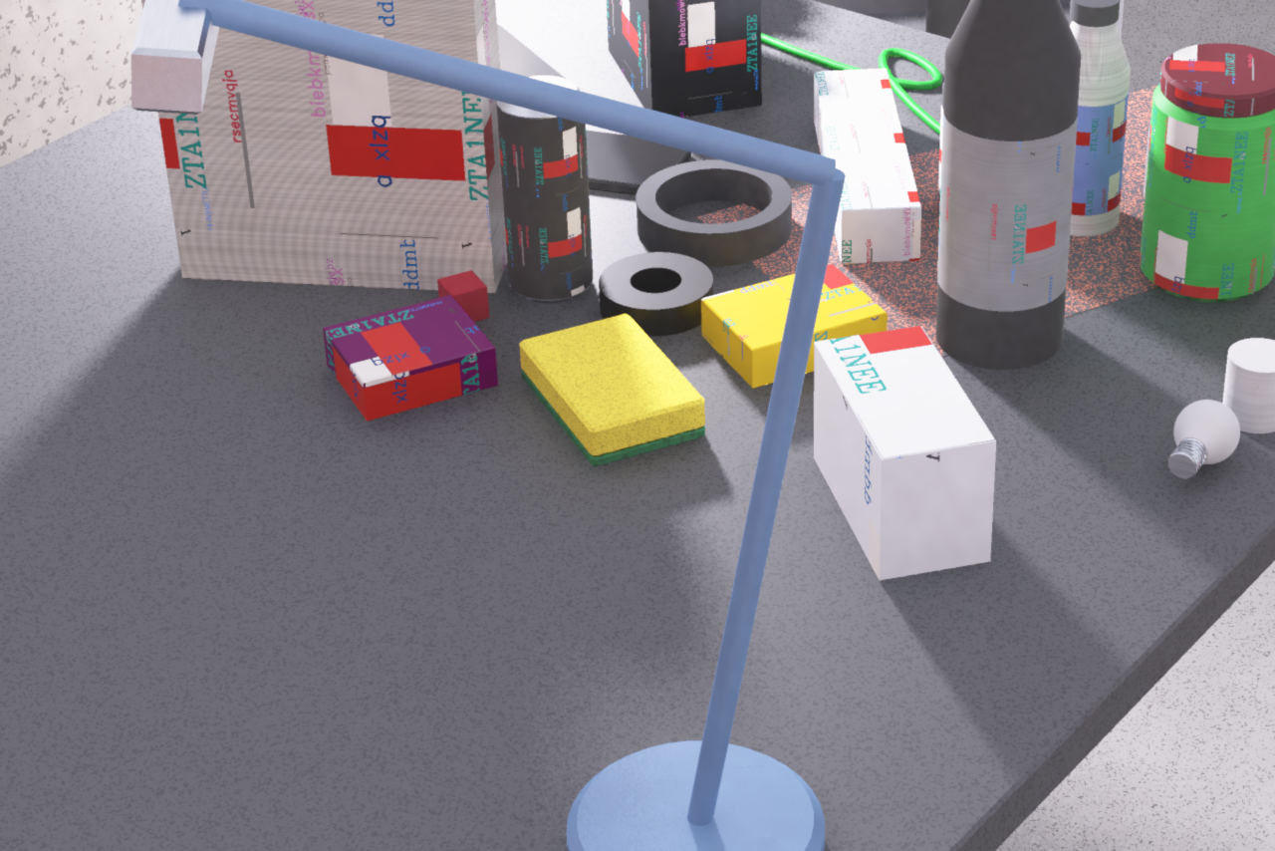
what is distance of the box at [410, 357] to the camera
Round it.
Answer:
5 feet
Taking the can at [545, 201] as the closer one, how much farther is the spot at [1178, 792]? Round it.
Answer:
3 feet
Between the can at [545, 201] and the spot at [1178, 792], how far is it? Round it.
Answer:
4 feet
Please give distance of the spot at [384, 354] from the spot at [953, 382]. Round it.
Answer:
1 foot
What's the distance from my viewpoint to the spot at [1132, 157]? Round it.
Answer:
6 feet
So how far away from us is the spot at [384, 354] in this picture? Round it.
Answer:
5 feet
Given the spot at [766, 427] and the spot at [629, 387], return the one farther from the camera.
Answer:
the spot at [629, 387]
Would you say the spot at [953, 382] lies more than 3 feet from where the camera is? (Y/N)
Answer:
Y
